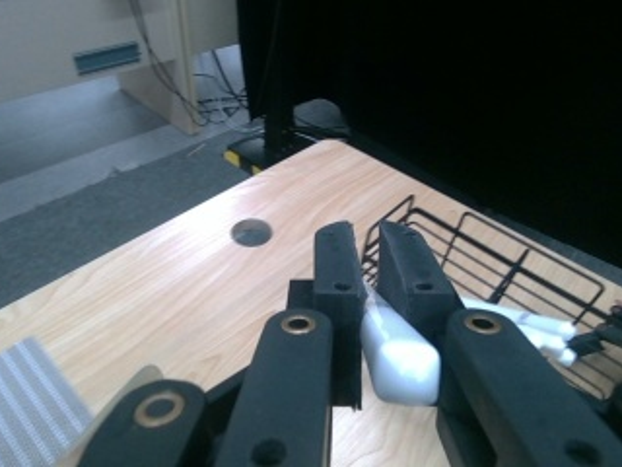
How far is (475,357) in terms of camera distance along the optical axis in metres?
0.063

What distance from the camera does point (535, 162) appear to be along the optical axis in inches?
50.59

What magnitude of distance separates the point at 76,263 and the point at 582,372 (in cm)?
125.3

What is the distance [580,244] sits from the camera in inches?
53.04

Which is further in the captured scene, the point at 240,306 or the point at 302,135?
the point at 302,135

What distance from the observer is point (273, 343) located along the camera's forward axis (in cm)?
6.7

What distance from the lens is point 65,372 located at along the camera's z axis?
370 mm

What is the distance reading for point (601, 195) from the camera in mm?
1224

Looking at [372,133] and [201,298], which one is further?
[372,133]

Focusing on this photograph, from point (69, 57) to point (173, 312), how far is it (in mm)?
1231

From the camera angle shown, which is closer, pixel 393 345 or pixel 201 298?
pixel 393 345

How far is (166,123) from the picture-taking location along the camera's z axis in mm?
1850

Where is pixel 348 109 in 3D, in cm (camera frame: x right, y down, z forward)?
(14.9, -48.2, 164.6)

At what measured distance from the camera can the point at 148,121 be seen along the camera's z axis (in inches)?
72.67

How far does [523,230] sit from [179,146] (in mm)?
1355

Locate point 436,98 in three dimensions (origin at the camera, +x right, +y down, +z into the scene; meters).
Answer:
(0.414, -0.446, 1.381)

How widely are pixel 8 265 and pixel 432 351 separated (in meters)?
1.432

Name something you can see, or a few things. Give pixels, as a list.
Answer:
- basket (492,250)
